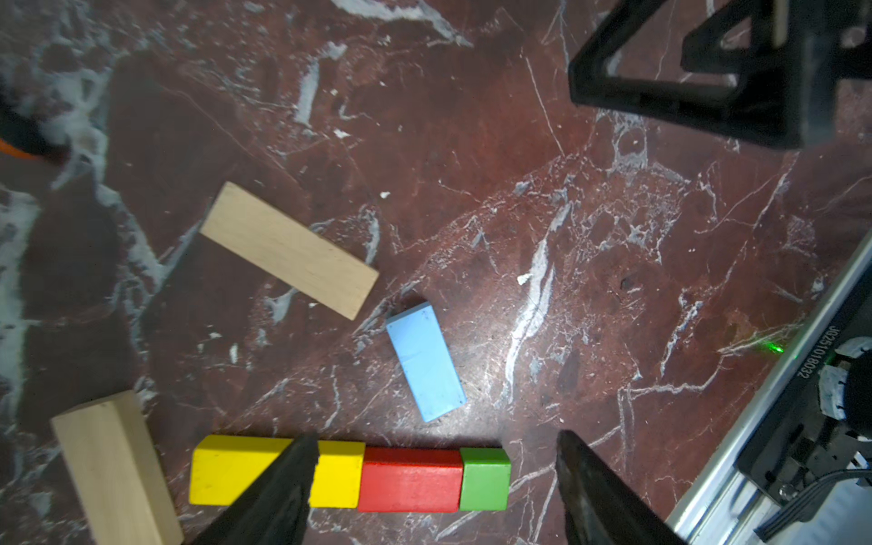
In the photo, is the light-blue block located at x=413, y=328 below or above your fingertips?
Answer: above
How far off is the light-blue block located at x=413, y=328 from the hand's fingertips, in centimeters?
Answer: 8.5 cm
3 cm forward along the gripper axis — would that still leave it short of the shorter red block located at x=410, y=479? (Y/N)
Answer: Y
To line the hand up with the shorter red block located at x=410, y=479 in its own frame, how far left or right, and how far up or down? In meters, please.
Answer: left: 0.015 m / down: 0.098 m
